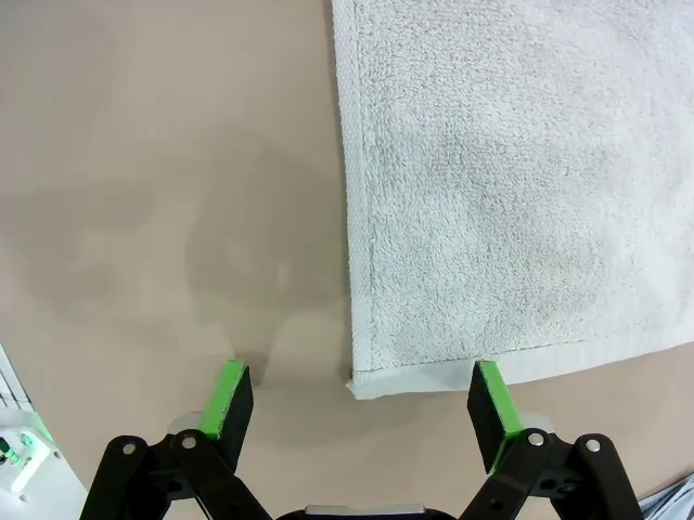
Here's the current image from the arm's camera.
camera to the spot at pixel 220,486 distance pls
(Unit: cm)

7.8 centimeters

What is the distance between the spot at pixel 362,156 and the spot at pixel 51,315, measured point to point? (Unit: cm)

14.6 centimeters

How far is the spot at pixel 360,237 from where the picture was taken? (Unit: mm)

130 millimeters

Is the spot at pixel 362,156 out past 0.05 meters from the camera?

yep

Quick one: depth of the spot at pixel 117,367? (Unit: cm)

14.6 centimeters

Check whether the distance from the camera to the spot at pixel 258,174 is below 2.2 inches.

nope

